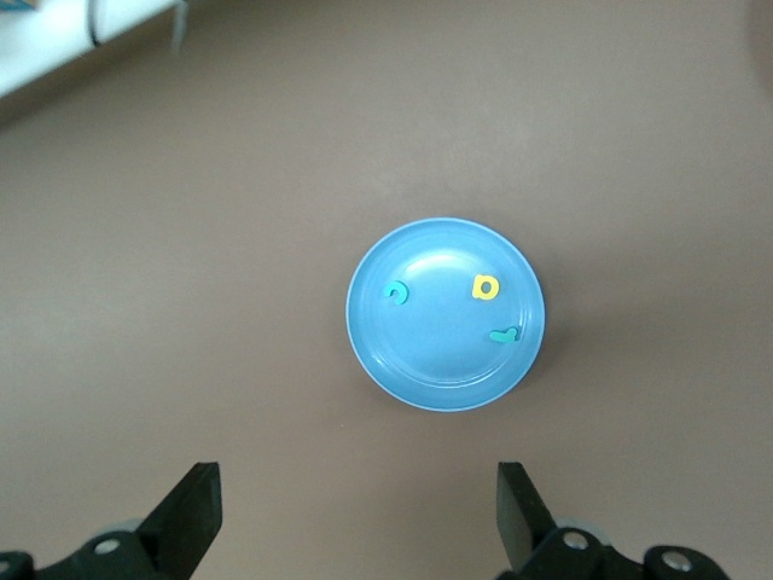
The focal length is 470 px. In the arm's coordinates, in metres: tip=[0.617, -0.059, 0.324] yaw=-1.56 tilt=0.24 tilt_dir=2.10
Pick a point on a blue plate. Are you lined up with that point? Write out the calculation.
Blue plate: at (435, 355)
Spot straight below the gripper: (446, 290)
Gap right in the image ≈ -0.010 m
Gap up in the image ≈ -0.069 m
Image right, in the arm's axes = (cos(yaw), sin(yaw)) = (cos(-1.56), sin(-1.56)) = (0.011, -1.000)
Image up, in the arm's axes = (-sin(yaw), cos(yaw)) = (1.000, 0.011)
Move = gap right × image right + gap up × image up = -0.010 × (0.011, -1.000) + (-0.069) × (1.000, 0.011) = (-0.069, 0.009) m
New position = tip + move = (0.617, -0.059) + (-0.069, 0.009) = (0.548, -0.050) m
Length of the move = √((-0.069)² + 0.009²) = 0.070 m
Lined up (within 0.02 m)? 0.070 ≥ 0.02, so no
